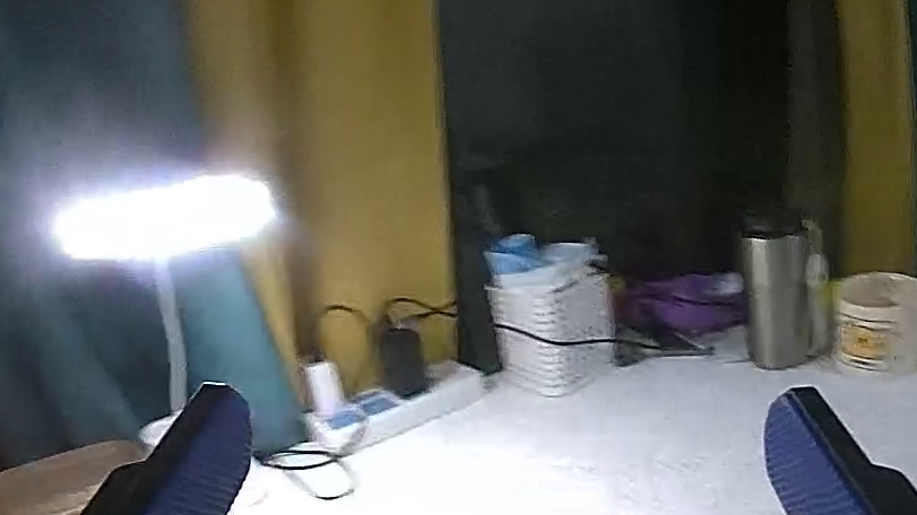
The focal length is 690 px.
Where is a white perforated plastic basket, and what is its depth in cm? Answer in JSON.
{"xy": [568, 313], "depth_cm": 69.2}
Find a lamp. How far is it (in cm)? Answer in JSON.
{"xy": [133, 226], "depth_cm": 41.6}
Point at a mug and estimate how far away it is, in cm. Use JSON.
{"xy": [882, 313], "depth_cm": 58.1}
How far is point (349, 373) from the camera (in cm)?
69.1
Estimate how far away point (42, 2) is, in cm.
42.9
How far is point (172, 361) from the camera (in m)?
0.550
